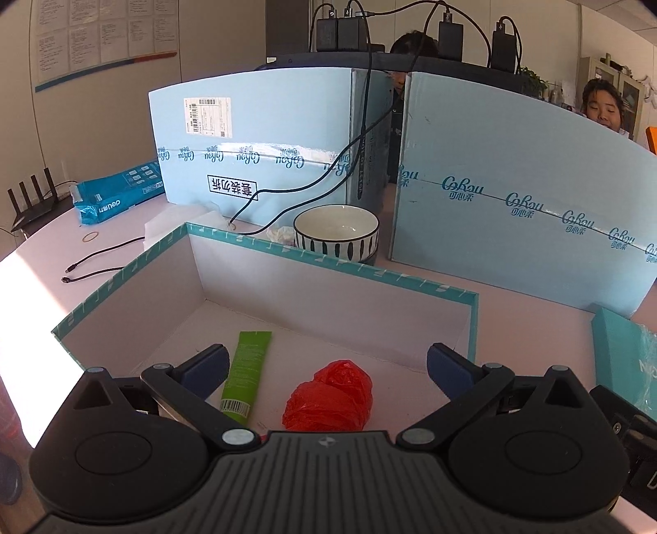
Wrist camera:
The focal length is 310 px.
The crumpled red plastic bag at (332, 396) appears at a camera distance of 0.224 metres.
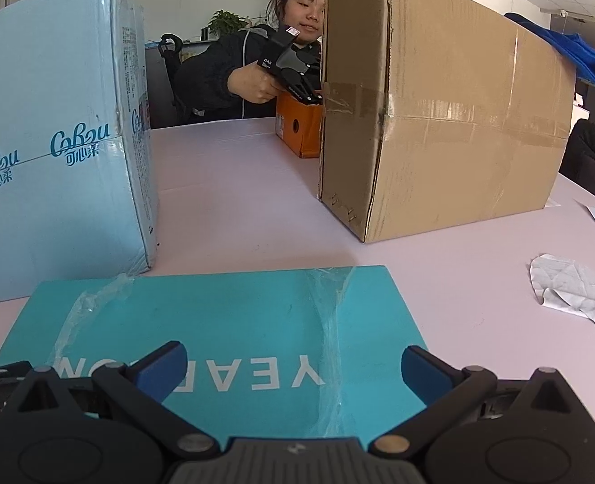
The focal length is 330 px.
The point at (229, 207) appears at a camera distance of 0.426 metres.
